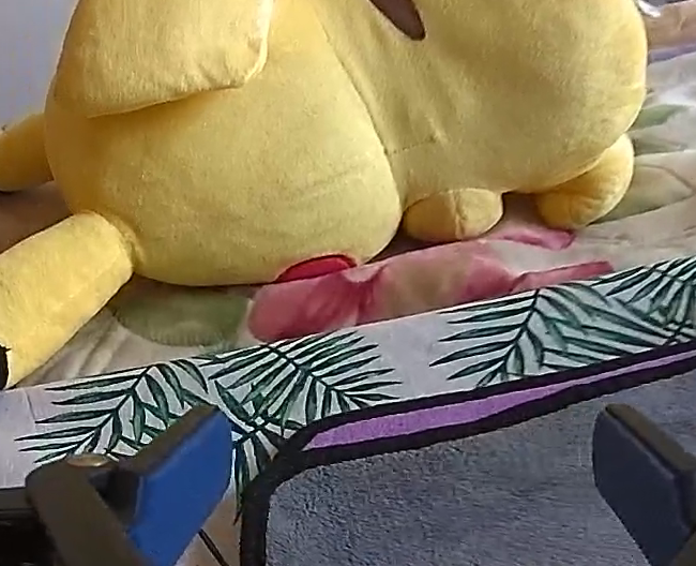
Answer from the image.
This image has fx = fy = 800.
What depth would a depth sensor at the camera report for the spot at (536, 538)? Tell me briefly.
Relative to the camera, the spot at (536, 538) sits at a depth of 263 mm.
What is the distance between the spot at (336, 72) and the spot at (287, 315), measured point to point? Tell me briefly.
From the spot at (336, 72) to the spot at (287, 315) it is 140 mm.
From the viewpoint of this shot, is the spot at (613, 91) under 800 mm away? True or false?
true
